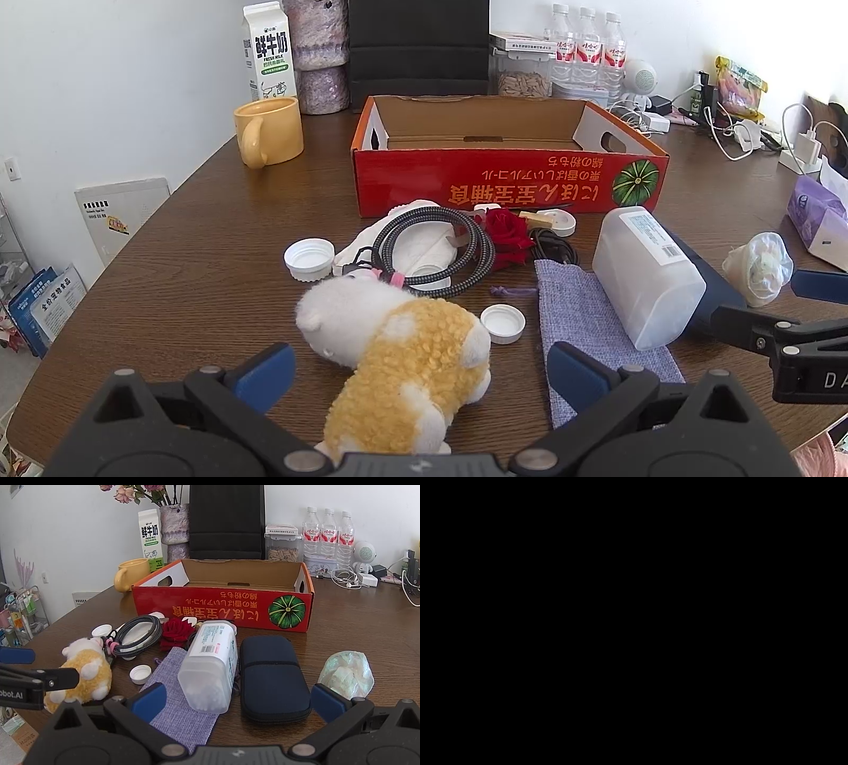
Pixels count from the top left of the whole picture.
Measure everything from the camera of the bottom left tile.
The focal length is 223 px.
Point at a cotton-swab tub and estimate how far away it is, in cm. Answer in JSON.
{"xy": [211, 664], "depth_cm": 19.3}
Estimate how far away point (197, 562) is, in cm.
56.6
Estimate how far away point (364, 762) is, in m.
0.044
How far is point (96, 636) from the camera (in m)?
0.337
